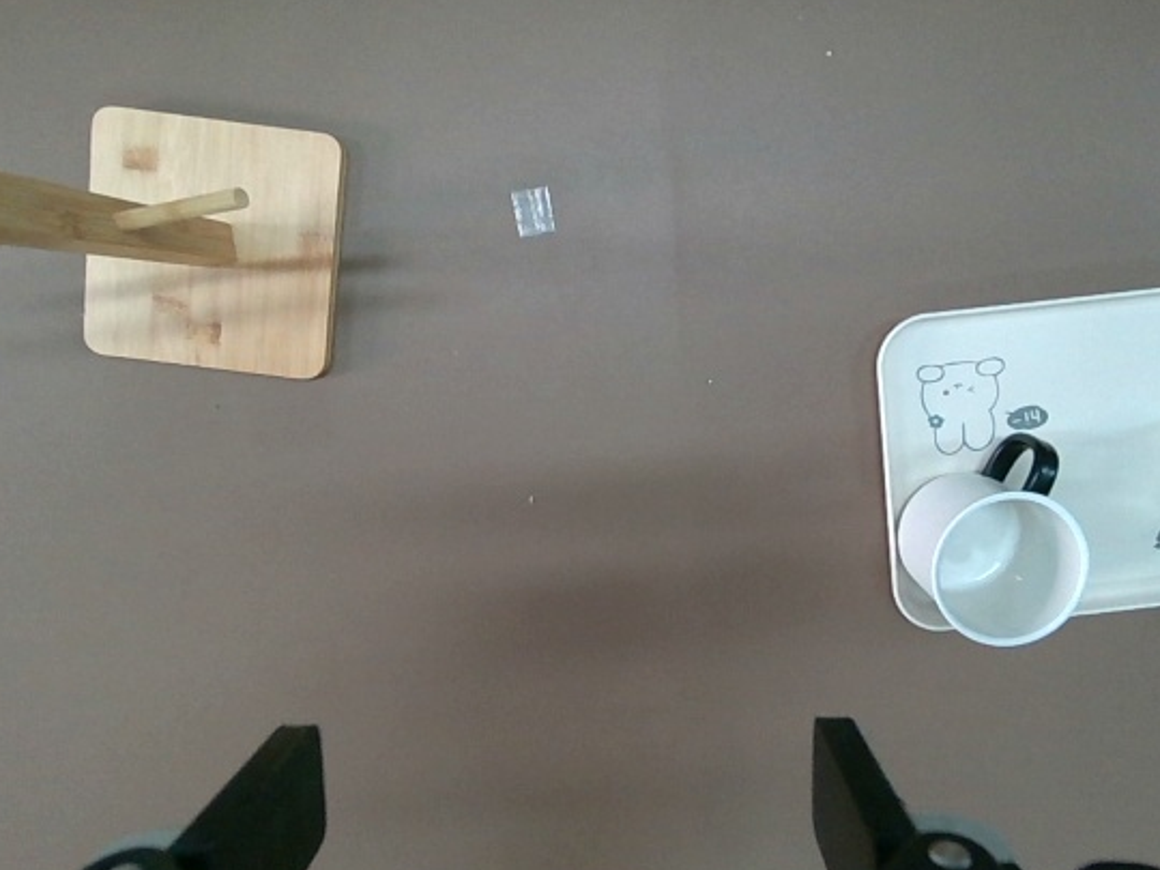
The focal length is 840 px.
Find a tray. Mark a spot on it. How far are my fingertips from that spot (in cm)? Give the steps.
Where the fingertips would meet: at (573, 740), depth ≈ 16.4 cm
Tray: at (1098, 374), depth ≈ 56.2 cm
Ahead = object depth - fingertip depth = 56.2 - 16.4 = 39.8 cm
Right of the fingertips ≈ 33.2 cm
Down from the fingertips ≈ -9.7 cm
Straight-line distance = sqrt(ahead^2 + right^2 + down^2) = sqrt(39.8^2 + 33.2^2 + (-9.7)^2) = 52.7 cm
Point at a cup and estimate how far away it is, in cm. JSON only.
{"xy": [997, 555], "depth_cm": 58.0}
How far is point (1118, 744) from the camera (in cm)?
59.7
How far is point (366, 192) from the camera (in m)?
0.544
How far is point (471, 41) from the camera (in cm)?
53.3
